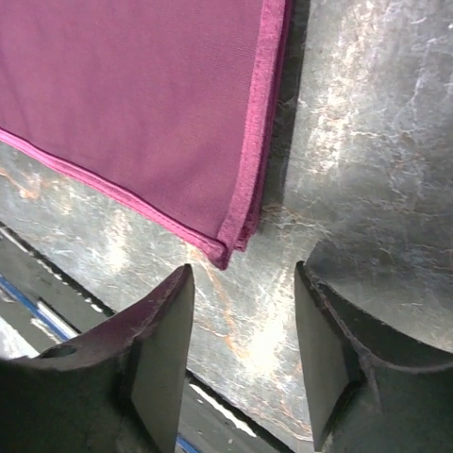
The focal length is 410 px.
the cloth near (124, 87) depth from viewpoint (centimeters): 16.5
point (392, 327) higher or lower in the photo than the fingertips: lower
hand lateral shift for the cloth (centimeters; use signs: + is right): -4.9
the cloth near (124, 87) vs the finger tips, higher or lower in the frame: higher
